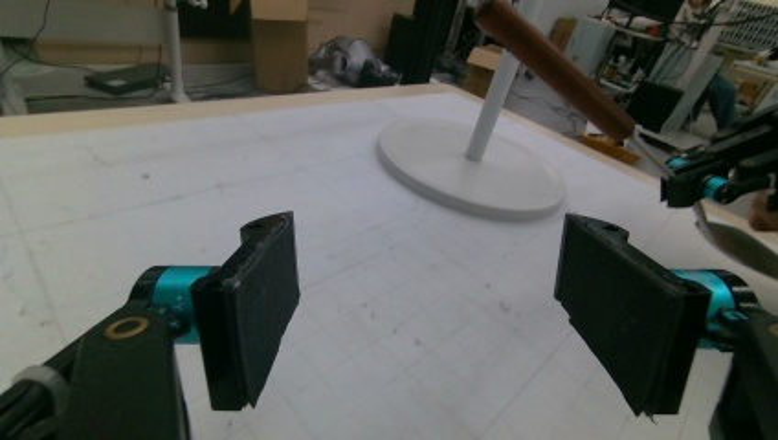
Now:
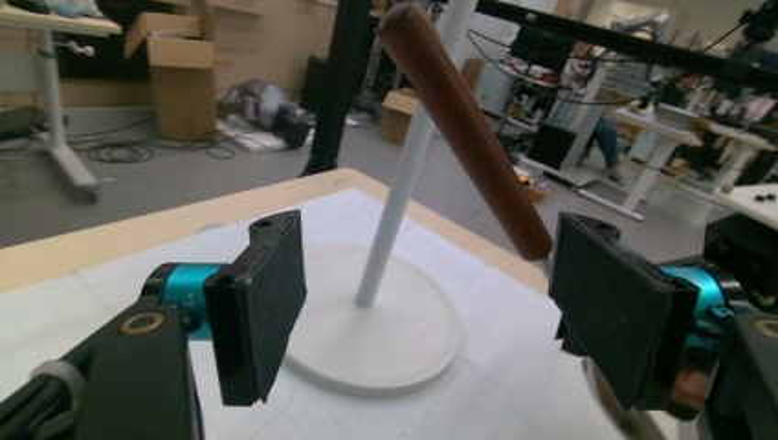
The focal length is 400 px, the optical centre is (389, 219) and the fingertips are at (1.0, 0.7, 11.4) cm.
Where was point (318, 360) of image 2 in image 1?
[435, 183]
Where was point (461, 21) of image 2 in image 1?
out of view
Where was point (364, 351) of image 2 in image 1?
[477, 184]
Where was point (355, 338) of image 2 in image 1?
[467, 177]
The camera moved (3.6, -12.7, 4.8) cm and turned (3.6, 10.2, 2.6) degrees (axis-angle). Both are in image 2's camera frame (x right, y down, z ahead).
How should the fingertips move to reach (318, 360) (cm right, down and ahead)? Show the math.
Match in image 1: (435, 183)
Lens distortion: small
Without the rotation = (435, 183) rotated by (-3.6, -10.2, -2.6) degrees = (362, 208)
Shift in y = 208 - 360 = -152 px
Pixels from centre = 208 - 219 = -11 px
Depth = (focal length * move down - pixels from centre * move ahead) / shift = (400 * (-12.7) - (-11) * 4.8) / (-152) = (-5080 - (-52.8)) / (-152) = -5027.2 / (-152) = 33.1 cm
Right of the camera = (x - centre x) * depth / focal length = (318 - 389) * 33.1 / 400 = -5.9 cm
Down from the camera = (y - centre y) * depth / focal length = (360 - 219) * 33.1 / 400 = 11.7 cm
Offset = (right, down, depth) - fingertips = (-5.9, 11.7, 33.1) - (1.0, 0.7, 11.4) = (-6.9, 11.0, 21.7) cm
Is that point where the fingertips would close? no
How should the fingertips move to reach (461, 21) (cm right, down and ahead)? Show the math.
Match in image 1: out of view, so can't triangulate
Depth by eye ≈ 27.7 cm
Right of the camera ≈ 5.0 cm
Down from the camera ≈ -13.9 cm
Offset = (right, down, depth) - fingertips = (5.0, -13.9, 27.7) - (1.0, 0.7, 11.4) = (4.0, -14.6, 16.3) cm
Is that point where the fingertips would close? no
